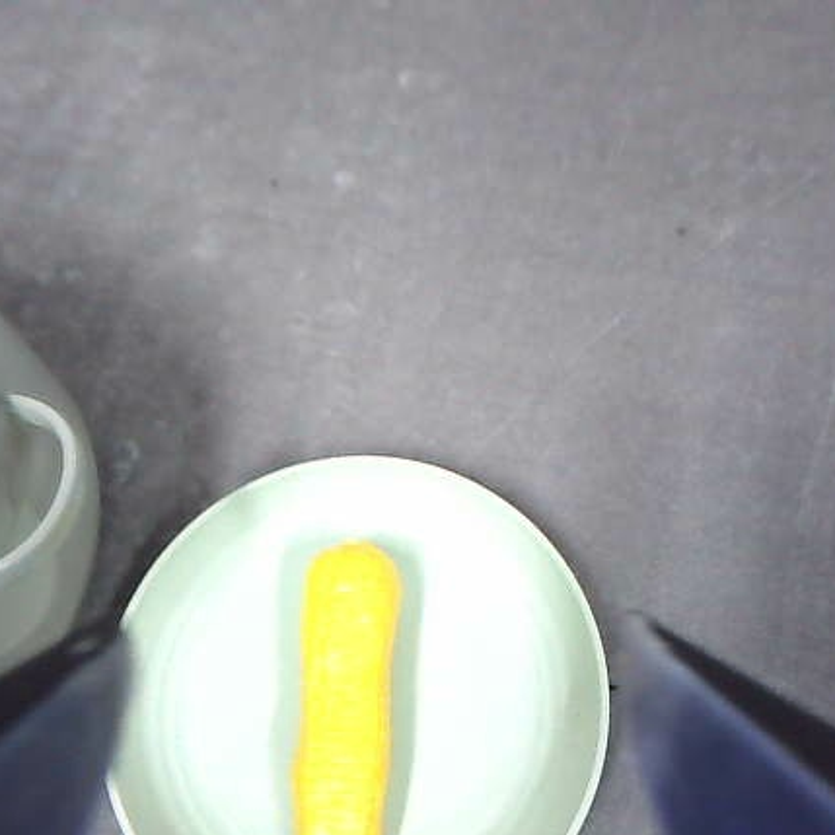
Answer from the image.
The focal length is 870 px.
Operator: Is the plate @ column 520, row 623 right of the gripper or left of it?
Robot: right
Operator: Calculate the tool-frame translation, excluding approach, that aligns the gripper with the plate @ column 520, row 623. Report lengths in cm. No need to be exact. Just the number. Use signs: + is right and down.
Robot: 6, 12
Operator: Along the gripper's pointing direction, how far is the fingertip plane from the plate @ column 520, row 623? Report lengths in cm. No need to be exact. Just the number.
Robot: 21
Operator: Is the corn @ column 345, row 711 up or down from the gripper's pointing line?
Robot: down
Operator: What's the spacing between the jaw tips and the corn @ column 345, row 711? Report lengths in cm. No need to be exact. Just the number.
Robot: 21
